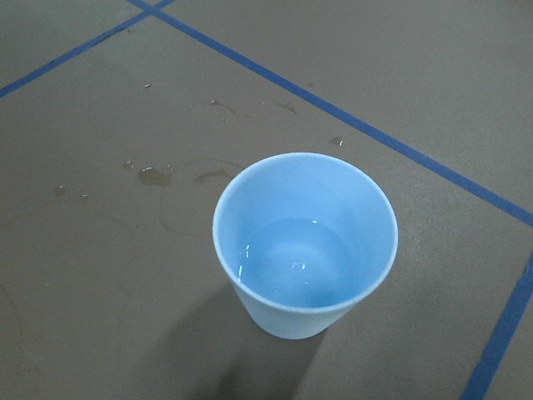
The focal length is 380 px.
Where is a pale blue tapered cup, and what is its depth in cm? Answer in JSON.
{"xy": [305, 242], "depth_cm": 22.6}
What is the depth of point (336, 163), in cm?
18.0
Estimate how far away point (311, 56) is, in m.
0.35
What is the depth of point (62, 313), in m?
0.22
